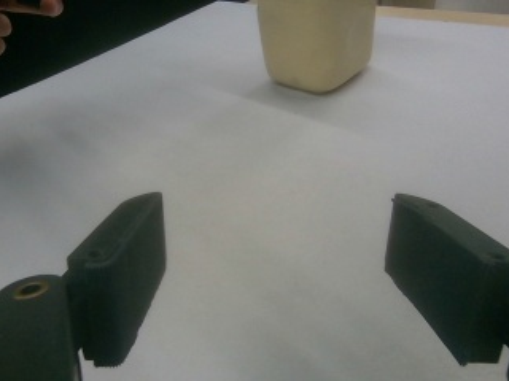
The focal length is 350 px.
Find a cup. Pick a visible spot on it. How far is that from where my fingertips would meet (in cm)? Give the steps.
Where the fingertips would meet: at (271, 210), depth ≈ 11.2 cm
Cup: at (317, 40), depth ≈ 27.9 cm
Forward = object depth - fingertip depth = 27.9 - 11.2 = 16.7 cm
Right of the fingertips ≈ 5.0 cm
Down from the fingertips ≈ -12.8 cm
Straight-line distance = sqrt(forward^2 + right^2 + down^2) = sqrt(16.7^2 + 5.0^2 + (-12.8)^2) = 21.6 cm
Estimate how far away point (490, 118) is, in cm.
25.3
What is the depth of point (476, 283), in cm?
6.8
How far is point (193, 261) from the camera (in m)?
0.204
